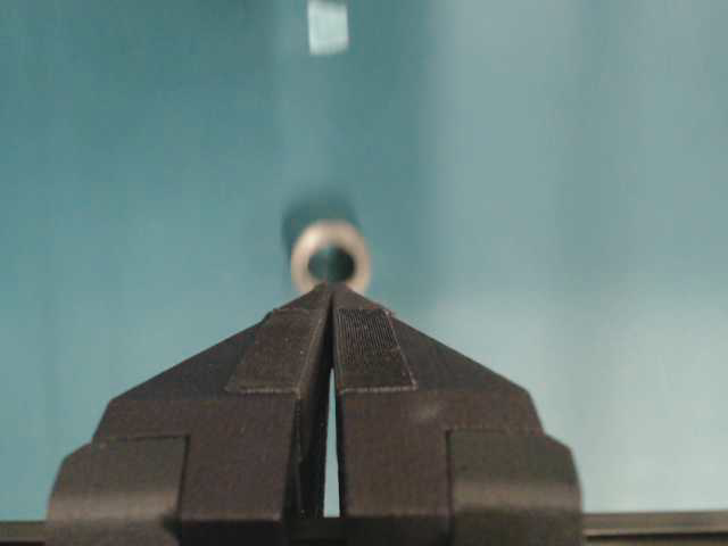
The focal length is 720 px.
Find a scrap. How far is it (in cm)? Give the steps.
Position in the image: (328, 24)
Opposite edges: (307, 27), (348, 27)
Span in pixels = 348 - 307 = 41 px
Real span ≈ 1.2 cm
Depth = focal length × real span / span in pixels = 720 × 1.2 / 41 = 21.1 cm
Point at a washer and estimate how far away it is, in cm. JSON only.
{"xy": [330, 231], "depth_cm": 21.0}
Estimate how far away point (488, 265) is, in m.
0.222
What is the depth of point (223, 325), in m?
0.220
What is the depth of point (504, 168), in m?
0.217
